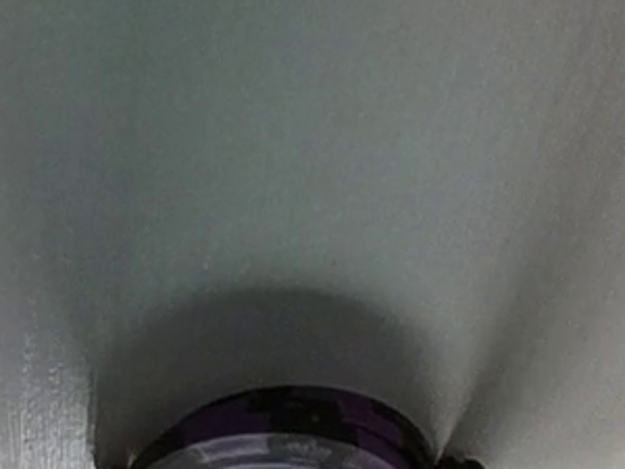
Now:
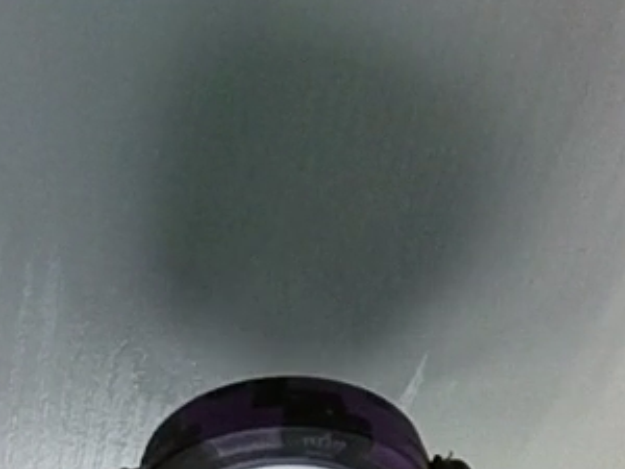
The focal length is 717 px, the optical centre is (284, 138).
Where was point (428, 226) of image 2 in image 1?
[486, 313]
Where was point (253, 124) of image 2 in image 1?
[275, 216]
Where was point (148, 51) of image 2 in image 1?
[140, 137]
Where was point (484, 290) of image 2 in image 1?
[549, 374]
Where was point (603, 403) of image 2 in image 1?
out of view
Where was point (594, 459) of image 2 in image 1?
out of view
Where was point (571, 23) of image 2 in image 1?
out of view
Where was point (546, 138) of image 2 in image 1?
out of view
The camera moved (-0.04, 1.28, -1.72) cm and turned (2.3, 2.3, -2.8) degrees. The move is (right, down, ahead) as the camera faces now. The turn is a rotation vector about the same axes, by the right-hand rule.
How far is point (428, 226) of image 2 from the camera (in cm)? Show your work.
Same point in image 1: (486, 313)
Lens distortion: too large to triangulate
Depth ≈ 9.8 cm
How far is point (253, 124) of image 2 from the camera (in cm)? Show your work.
Same point in image 1: (275, 216)
Lens distortion: small
With the camera's turn undone = (275, 216) rotated by (-2.3, -2.3, 2.8) degrees = (242, 244)
Disparity in y = 244 - 124 = 120 px
Pixels from centre = 244 - 138 = 106 px
Depth = (focal length * move down - pixels from centre * move ahead) / disparity = (717 * 1.28 - 106 * (-1.72)) / 120 = (917.76 - (-182.32)) / 120 = 1100.08 / 120 = 9.2 cm
